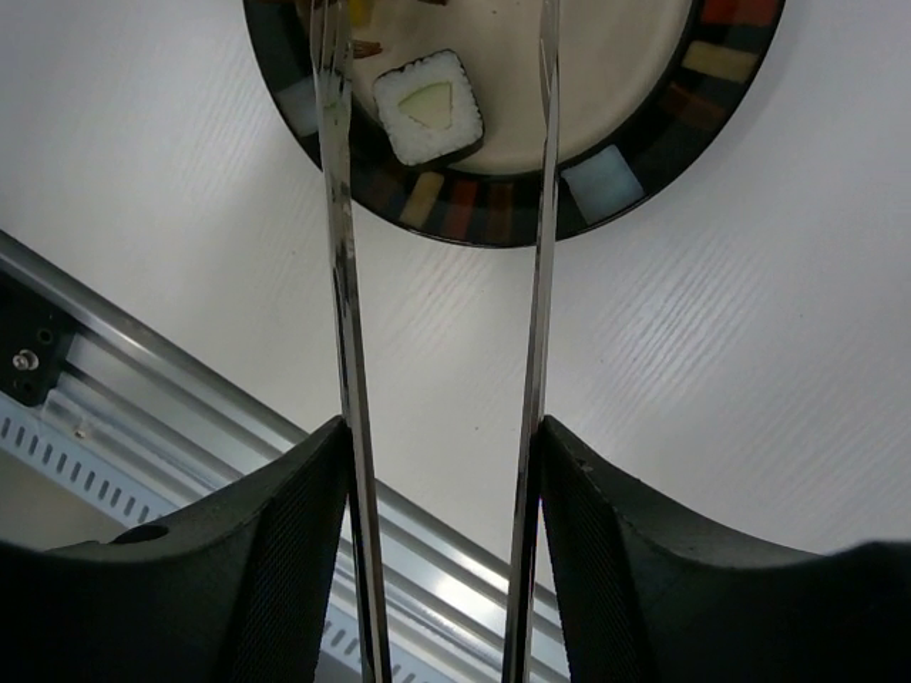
[request] how far ahead along the gripper direction is the plate at (656, 71)
Report lengths in m.
[reply] Around 0.160 m forward.
[request] What's the sideways correction so the jaws line up with the plate at (656, 71), in m?
[reply] Roughly 0.090 m to the right.
